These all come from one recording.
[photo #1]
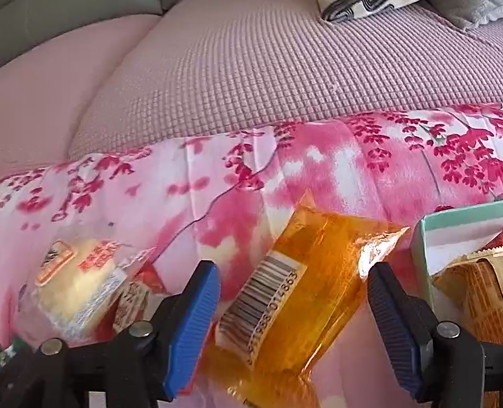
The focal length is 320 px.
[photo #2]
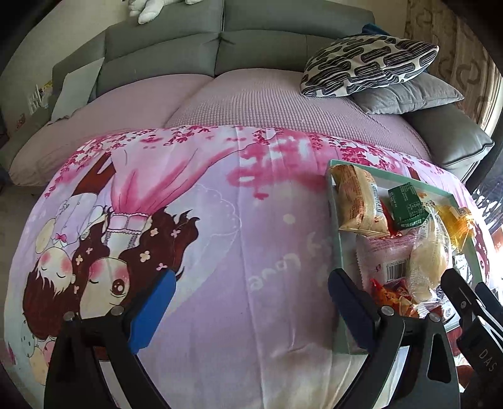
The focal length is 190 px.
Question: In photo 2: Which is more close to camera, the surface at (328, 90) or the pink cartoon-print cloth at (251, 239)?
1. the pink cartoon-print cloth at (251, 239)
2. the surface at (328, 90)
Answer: 1.

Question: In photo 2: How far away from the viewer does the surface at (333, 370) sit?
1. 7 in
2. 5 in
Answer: 2.

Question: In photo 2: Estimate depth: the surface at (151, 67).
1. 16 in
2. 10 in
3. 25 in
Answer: 3.

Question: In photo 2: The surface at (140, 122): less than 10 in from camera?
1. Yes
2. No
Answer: 2.

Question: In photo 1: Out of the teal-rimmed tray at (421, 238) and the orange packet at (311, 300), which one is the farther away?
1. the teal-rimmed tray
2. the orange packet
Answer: 1.

